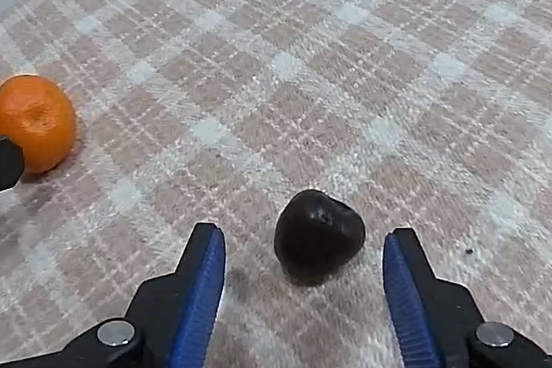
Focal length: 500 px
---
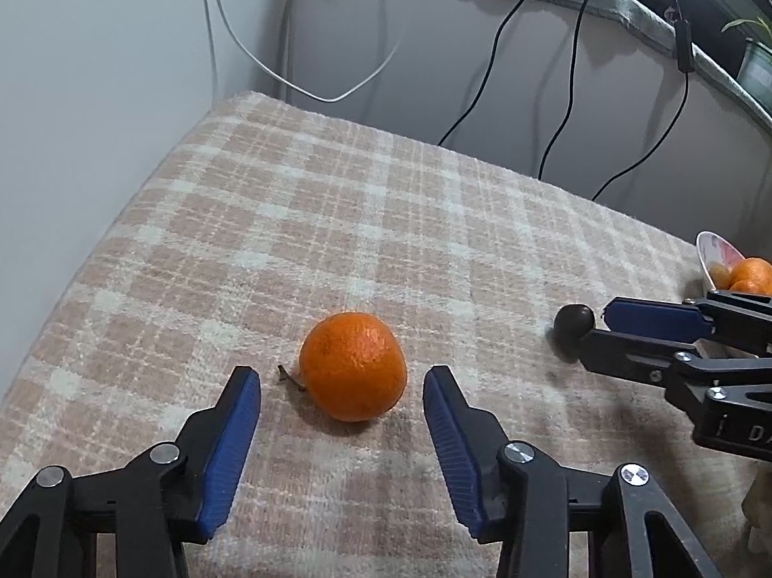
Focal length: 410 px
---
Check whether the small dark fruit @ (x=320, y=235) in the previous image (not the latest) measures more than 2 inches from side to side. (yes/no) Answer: No.
